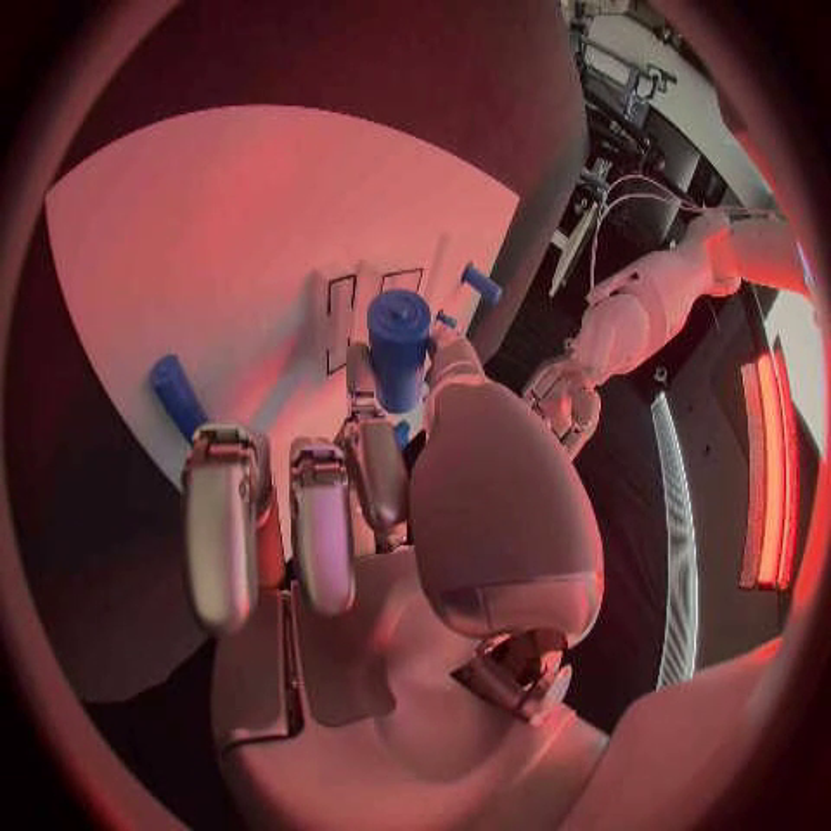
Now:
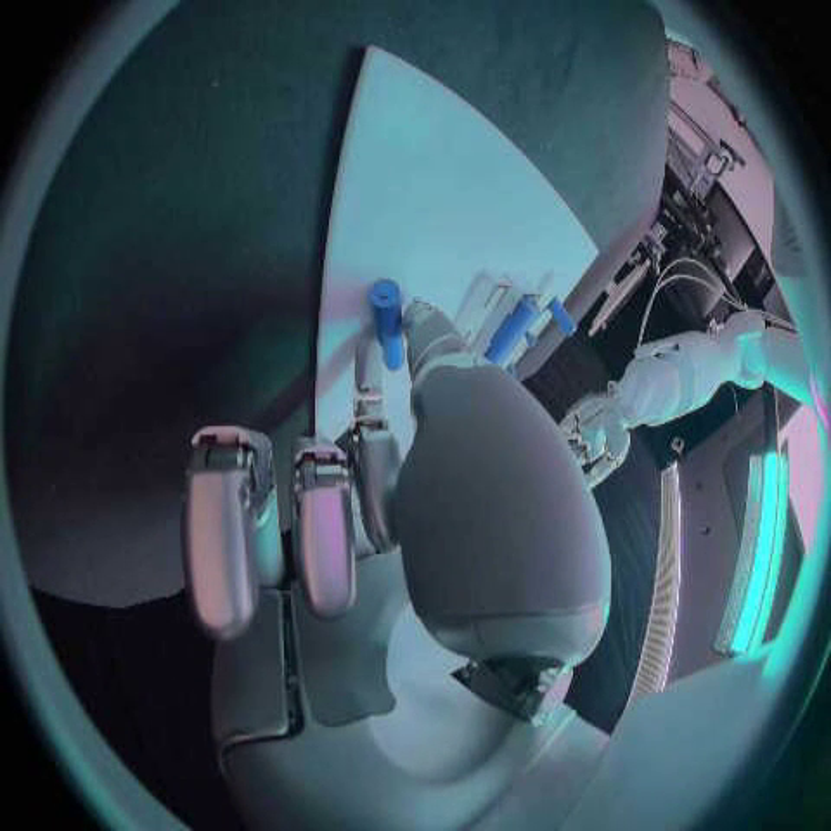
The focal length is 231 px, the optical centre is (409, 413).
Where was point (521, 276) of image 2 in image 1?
[393, 254]
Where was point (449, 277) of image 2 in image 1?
[258, 304]
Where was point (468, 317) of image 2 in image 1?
[322, 334]
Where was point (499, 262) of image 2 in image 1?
[335, 251]
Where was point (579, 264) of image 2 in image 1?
[493, 216]
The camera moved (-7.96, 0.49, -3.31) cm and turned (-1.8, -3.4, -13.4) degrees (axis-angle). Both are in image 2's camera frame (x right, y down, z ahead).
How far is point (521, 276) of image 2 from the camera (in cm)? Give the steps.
Match in image 1: (393, 254)
Lens distortion: too large to triangulate
Depth by eye ≈ 17.4 cm
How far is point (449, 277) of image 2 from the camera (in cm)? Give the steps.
Match in image 1: (258, 304)
Lens distortion: too large to triangulate
Depth by eye ≈ 12.9 cm
